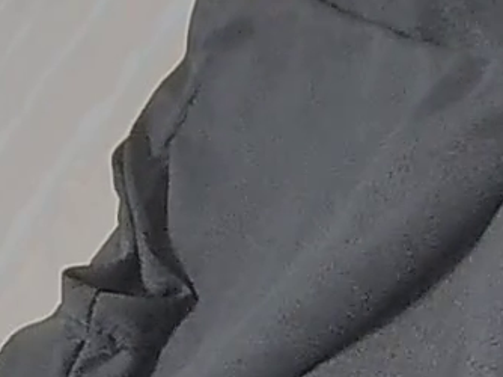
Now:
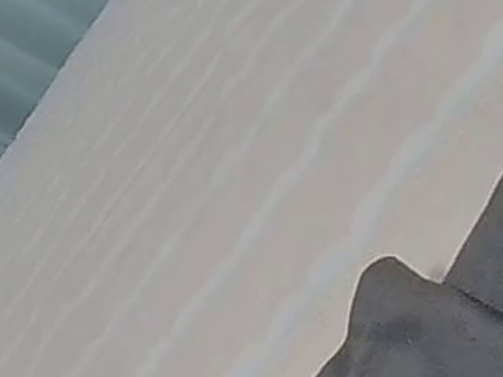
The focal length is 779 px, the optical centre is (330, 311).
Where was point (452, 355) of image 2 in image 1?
[283, 45]
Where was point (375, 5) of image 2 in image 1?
out of view
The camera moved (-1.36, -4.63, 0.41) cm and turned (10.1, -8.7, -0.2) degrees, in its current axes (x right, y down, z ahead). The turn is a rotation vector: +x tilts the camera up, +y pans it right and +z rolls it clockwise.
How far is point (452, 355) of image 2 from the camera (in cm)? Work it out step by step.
Match in image 1: (283, 45)
Lens distortion: too large to triangulate
Depth by eye ~ 20.9 cm
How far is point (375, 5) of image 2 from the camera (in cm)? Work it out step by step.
Match in image 1: out of view, so can't triangulate
Depth by eye ~ 38.2 cm
